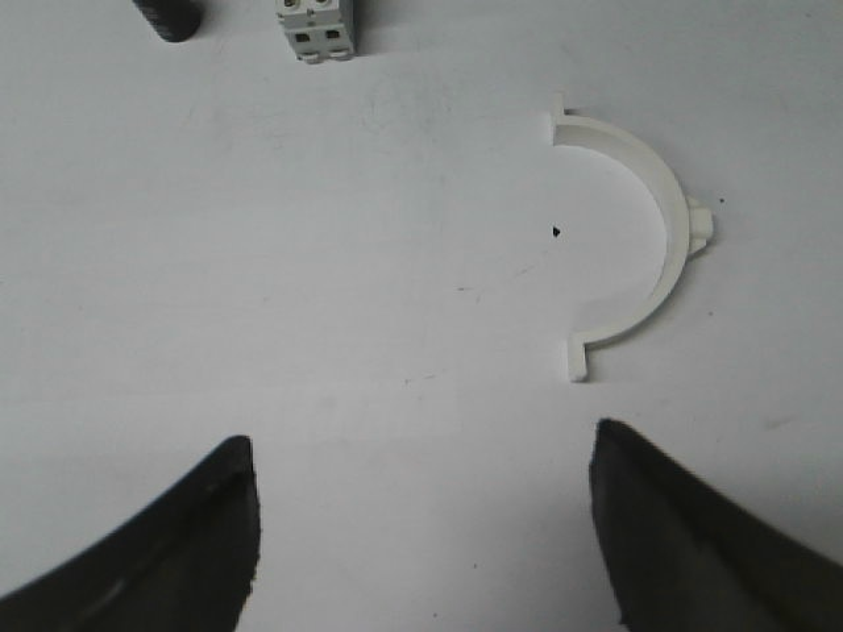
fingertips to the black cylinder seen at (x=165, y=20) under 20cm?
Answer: nope
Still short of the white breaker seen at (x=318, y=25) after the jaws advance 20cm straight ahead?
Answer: yep
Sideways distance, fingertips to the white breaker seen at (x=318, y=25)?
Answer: Estimate: 60mm to the left.
